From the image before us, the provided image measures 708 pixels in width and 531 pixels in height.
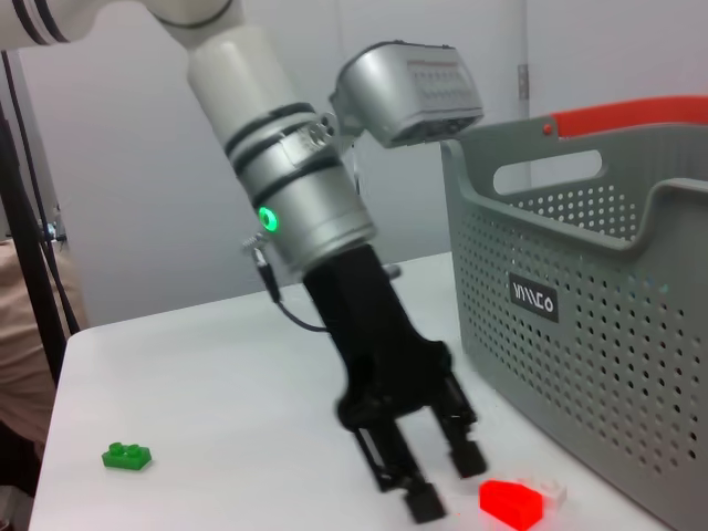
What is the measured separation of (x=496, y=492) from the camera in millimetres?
404

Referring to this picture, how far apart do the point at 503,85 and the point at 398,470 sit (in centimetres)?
69.2

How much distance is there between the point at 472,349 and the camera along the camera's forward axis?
0.56 meters

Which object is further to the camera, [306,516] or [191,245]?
[191,245]

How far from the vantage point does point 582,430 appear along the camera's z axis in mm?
420

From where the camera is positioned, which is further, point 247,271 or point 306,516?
point 247,271

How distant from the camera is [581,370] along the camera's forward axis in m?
0.40

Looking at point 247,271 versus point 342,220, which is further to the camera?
point 247,271

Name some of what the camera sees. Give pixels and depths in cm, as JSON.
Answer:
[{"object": "green block", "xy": [128, 456], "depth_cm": 49.1}]

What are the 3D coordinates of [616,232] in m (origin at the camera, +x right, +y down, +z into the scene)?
(0.245, -0.034, 0.646)

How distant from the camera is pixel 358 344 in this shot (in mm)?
378

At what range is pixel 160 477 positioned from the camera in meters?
0.48

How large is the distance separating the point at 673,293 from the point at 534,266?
0.11 meters

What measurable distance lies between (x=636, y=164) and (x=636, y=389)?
0.33 m

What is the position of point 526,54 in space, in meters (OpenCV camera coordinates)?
(0.224, -0.289, 0.912)

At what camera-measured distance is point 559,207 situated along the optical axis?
0.63m

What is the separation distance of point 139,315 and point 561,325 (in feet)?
2.27

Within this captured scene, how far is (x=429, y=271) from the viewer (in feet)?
2.76
